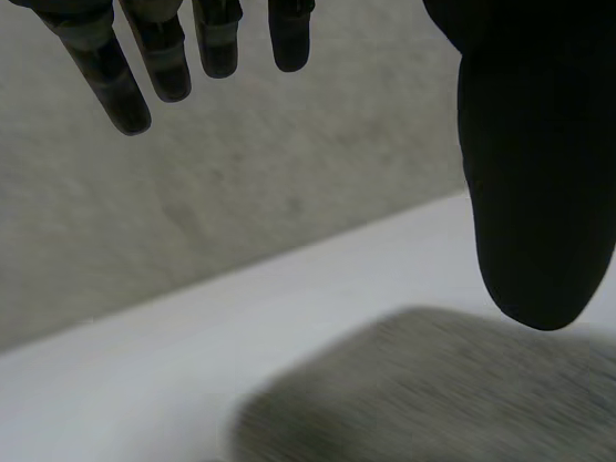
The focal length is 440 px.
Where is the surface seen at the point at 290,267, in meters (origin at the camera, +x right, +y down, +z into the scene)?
(-0.025, 0.053, 0.629)

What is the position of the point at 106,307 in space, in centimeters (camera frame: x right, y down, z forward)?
(-27.6, 10.5, 59.2)

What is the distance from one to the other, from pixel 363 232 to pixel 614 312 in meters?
0.428

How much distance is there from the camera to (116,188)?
23.09 inches

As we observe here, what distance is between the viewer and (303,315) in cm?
45.1

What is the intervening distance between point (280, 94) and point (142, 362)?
447 millimetres

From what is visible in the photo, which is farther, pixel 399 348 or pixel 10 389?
pixel 10 389

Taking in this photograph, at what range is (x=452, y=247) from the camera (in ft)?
1.898

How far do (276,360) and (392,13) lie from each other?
0.660 meters

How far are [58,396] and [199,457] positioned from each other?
205 mm

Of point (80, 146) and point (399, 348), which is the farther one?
point (80, 146)

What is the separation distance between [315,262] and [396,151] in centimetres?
30.2

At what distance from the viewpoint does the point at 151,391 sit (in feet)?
1.228

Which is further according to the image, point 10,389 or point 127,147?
point 127,147

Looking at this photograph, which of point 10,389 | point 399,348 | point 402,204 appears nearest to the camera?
point 399,348

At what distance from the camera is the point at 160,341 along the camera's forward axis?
47.3cm

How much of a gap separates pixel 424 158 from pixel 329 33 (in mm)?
292

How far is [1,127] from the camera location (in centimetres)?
51.9

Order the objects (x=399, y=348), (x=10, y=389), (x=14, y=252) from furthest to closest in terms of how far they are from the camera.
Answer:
(x=14, y=252) → (x=10, y=389) → (x=399, y=348)

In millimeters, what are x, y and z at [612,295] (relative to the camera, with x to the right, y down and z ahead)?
(266, 56, 377)

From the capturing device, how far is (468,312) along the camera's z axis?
0.385 m

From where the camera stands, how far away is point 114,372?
0.424 m

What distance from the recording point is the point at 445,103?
852 mm
